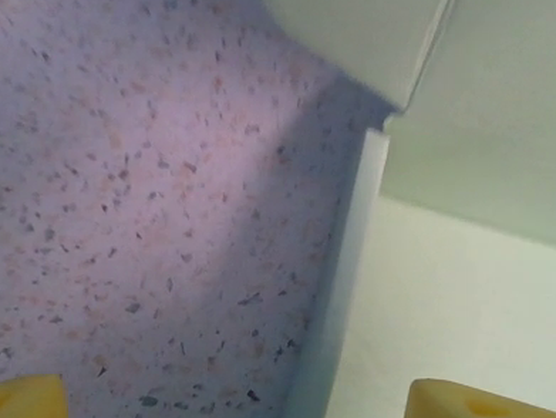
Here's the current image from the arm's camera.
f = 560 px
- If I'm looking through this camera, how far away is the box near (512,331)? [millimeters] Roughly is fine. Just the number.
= 155
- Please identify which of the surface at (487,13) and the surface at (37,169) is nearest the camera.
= surface at (487,13)
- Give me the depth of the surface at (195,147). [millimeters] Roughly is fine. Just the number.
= 168
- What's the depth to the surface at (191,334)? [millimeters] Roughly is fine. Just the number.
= 157
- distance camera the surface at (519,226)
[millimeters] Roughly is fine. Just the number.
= 156
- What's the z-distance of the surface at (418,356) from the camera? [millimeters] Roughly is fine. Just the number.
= 154
